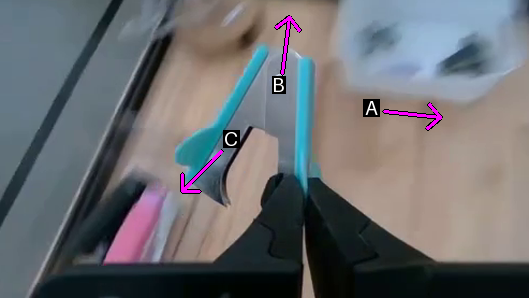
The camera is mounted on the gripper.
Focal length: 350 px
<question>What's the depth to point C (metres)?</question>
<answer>Point C is at a depth of 0.455 m.</answer>
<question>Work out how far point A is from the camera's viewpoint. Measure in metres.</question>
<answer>Along the camera's viewing axis, point A is 0.429 m out.</answer>
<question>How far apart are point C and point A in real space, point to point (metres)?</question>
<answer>Straight-line distance, point C to point A: 0.341 m.</answer>
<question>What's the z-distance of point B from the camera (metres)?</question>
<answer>The depth of point B is 0.528 m.</answer>
